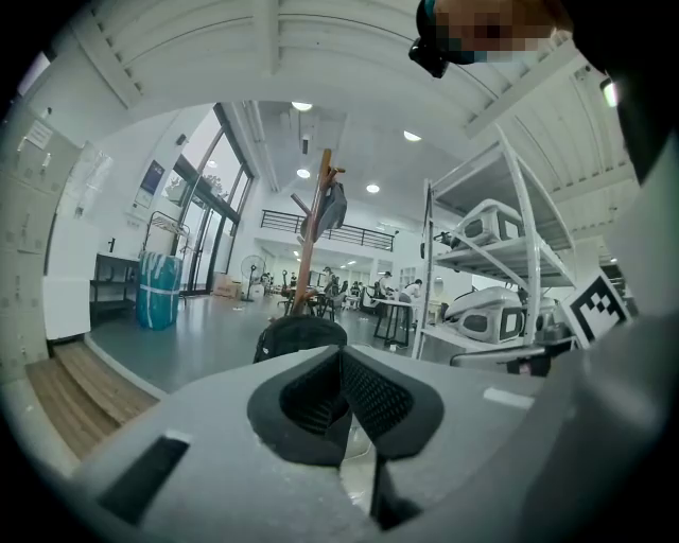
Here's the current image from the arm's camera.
- How far from the camera would you say the spot at pixel column 367, row 203 is?
[A] 6.46 meters
[B] 3.08 meters
- [A] 6.46 meters
- Which is closer to the camera if you compare the spot at pixel column 270, row 200 and the spot at pixel column 227, row 231?
[A] the spot at pixel column 270, row 200
[B] the spot at pixel column 227, row 231
- [B] the spot at pixel column 227, row 231
- Give the depth of the spot at pixel column 227, row 217 relative to the camera.
[A] 2.41 meters
[B] 4.23 meters
- [B] 4.23 meters
- Taking depth into account, what's the distance between the spot at pixel column 270, row 200 and the spot at pixel column 215, row 219?
[A] 4.83 meters
[B] 2.92 meters
- [B] 2.92 meters
